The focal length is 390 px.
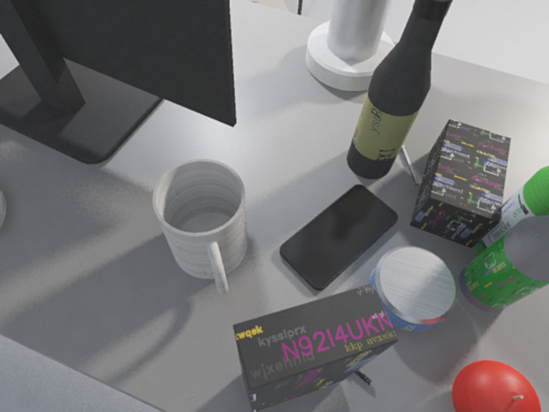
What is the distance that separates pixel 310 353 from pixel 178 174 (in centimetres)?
23.3

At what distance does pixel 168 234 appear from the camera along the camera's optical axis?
362 millimetres

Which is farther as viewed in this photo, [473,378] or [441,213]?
[441,213]

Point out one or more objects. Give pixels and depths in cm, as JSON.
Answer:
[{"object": "box", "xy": [310, 345], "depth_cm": 22.3}, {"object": "bottle", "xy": [396, 93], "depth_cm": 39.0}, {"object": "can", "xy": [414, 287], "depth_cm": 39.9}]

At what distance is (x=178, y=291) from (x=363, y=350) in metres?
0.252

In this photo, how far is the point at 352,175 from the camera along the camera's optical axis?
0.512 metres

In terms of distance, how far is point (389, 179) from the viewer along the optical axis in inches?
20.13

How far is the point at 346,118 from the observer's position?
0.565 meters

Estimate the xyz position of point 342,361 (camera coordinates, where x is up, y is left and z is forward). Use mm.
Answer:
(-91, -40, 231)

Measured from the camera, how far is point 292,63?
62.1 centimetres

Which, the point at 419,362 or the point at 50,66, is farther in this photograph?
the point at 50,66

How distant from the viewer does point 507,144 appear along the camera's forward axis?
1.527ft

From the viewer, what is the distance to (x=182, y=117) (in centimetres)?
55.3

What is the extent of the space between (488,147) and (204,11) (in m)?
0.350

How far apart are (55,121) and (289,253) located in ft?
1.186

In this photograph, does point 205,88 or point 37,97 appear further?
point 37,97

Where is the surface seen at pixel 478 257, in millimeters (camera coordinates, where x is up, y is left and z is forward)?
(-54, -213, 412)

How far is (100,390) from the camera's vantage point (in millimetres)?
940
